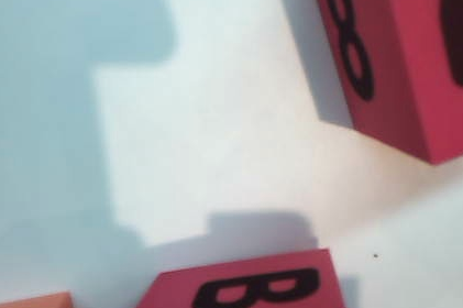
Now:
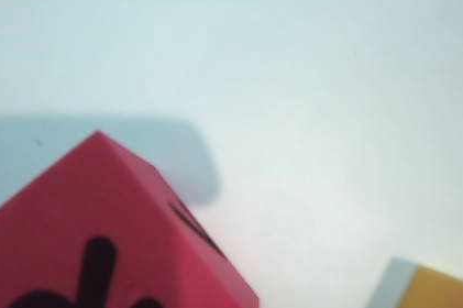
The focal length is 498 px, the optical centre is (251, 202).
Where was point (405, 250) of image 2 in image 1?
out of view
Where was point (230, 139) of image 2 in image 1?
out of view
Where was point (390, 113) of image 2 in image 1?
out of view
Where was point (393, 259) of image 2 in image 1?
out of view
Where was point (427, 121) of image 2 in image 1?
out of view
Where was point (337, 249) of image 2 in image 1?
out of view
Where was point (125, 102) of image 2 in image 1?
out of view
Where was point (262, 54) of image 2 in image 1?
out of view
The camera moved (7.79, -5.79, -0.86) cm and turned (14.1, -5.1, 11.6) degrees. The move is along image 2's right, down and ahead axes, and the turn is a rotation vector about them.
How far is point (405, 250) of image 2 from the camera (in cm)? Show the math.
In image 1: out of view, so can't triangulate
Estimated depth ≈ 15.3 cm
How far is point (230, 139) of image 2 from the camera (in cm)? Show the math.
In image 1: out of view, so can't triangulate
Estimated depth ≈ 15.1 cm
